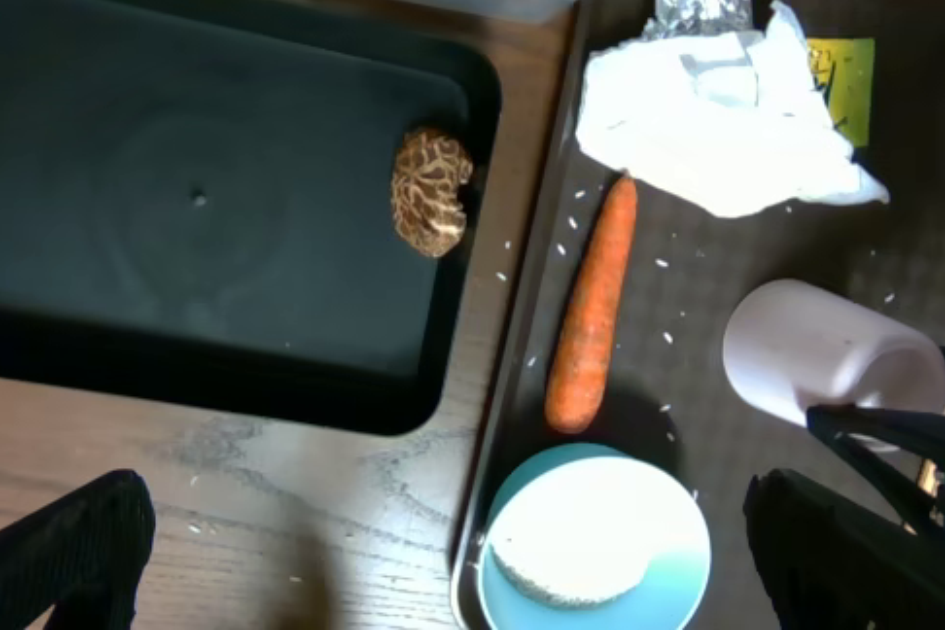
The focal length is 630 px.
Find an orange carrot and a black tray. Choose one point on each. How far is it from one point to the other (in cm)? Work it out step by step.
Orange carrot: pixel (586, 345), depth ≈ 31.9 cm
Black tray: pixel (123, 125), depth ≈ 30.5 cm
Offset in the image plane ≈ 25.2 cm
Depth offset = 31.9 - 30.5 = 1.4 cm
Total distance = √(offset in the image plane² + depth offset²) = √(25.2² + 1.4²) = 25.2 cm
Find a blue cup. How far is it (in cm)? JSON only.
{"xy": [658, 603], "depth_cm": 33.8}
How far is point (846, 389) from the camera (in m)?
0.278
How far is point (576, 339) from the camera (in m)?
0.320
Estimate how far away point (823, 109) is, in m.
0.303
